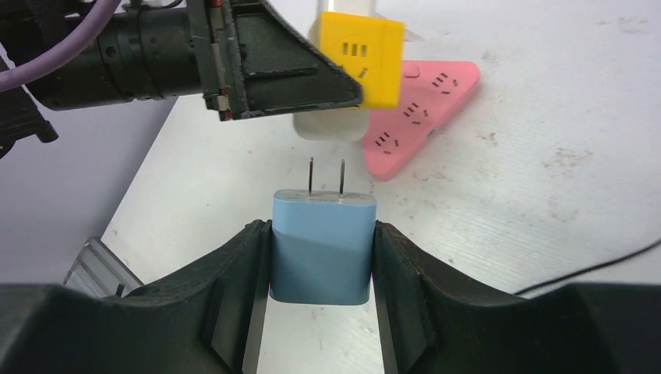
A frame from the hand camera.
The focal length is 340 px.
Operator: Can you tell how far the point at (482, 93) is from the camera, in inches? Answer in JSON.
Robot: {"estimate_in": 14.0}
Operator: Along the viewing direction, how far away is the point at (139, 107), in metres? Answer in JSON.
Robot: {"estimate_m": 0.592}
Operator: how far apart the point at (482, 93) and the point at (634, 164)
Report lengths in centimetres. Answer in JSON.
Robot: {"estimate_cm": 14.4}
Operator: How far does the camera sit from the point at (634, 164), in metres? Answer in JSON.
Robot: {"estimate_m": 0.277}
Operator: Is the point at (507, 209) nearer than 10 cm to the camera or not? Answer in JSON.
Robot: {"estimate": false}
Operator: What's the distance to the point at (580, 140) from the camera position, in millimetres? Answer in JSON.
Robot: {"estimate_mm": 301}
